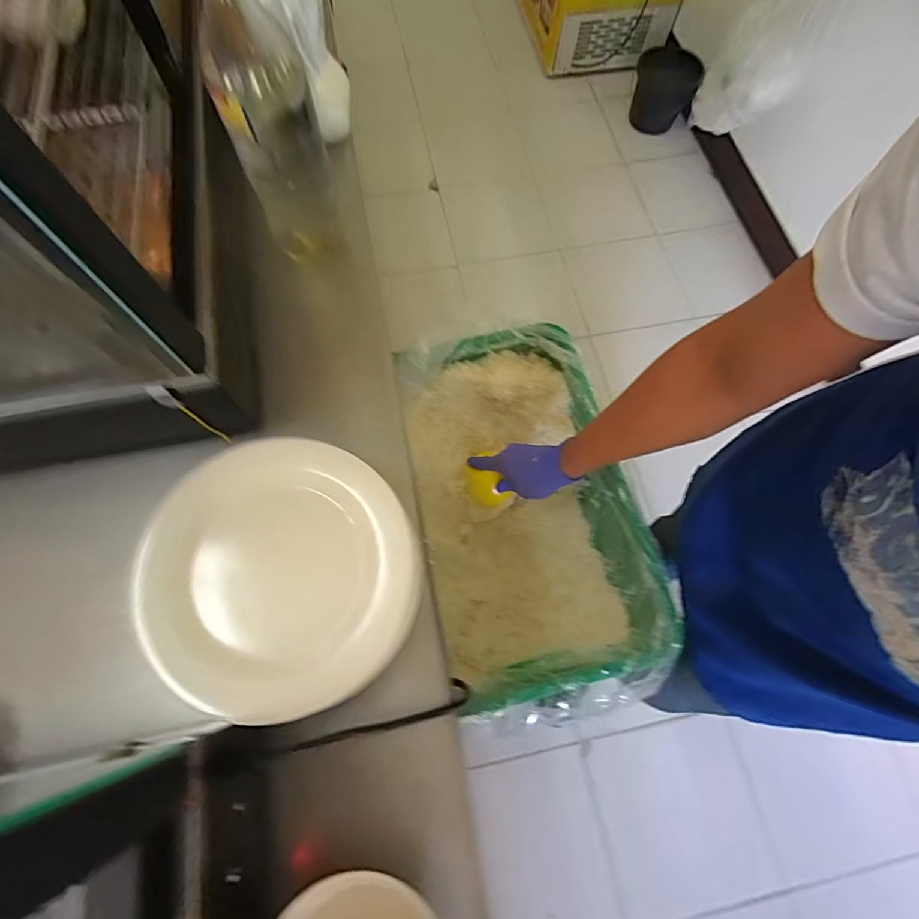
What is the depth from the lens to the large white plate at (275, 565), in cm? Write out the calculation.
Edges: (130, 582), (421, 582)
True span across the view: about 27.7 cm
Span in the image = 421 - 130 = 291 px
Focal length: about 460 px
Distance = focal length * true span / span in the image = 460 * 27.7 / 291 = 43.8 cm
